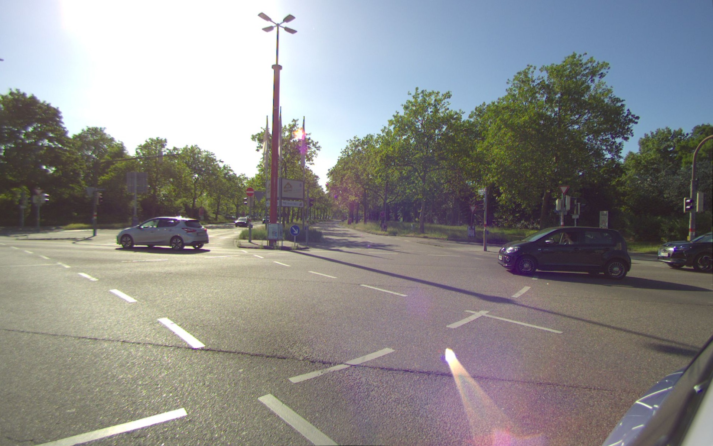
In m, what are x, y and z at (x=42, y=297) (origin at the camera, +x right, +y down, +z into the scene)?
(-5.33, 1.31, 6.35)

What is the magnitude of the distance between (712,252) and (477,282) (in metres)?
10.7

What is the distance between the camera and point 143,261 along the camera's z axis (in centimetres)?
1185

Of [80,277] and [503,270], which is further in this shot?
[503,270]

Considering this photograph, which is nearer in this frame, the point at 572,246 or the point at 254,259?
the point at 572,246

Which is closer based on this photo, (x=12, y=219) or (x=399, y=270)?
(x=399, y=270)

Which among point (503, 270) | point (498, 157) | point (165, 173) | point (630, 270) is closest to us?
point (503, 270)

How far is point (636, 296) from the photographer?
754 cm

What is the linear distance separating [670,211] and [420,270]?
29793mm

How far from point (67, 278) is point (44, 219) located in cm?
4384

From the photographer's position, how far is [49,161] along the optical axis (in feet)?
127

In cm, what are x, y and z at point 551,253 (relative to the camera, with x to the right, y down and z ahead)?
(582, 98, 1074)

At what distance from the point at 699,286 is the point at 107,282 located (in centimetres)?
1386

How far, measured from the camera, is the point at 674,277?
11.0m

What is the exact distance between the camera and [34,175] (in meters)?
37.5

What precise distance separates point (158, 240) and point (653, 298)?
18.1 meters

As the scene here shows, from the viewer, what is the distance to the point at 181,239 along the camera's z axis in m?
17.0

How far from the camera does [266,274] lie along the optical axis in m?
9.44

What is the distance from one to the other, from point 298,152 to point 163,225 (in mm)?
23226

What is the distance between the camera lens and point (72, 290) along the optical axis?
697cm

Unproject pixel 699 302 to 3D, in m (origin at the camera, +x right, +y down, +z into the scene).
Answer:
(6.69, 1.55, 7.08)

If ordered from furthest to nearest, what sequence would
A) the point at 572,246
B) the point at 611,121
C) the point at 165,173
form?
the point at 165,173 > the point at 611,121 > the point at 572,246

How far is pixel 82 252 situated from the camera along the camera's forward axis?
14523 mm
